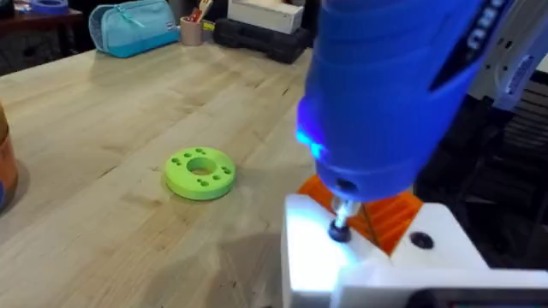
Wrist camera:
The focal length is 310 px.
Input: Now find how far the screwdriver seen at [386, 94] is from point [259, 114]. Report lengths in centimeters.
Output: 49.7 cm.
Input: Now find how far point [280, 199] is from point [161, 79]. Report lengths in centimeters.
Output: 38.8 cm.
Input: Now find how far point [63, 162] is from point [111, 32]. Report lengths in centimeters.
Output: 37.4 cm.
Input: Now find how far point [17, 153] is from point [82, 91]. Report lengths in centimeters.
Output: 18.4 cm.
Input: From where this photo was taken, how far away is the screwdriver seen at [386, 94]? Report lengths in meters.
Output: 0.096 m.
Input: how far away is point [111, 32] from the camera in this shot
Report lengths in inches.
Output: 25.5 in.
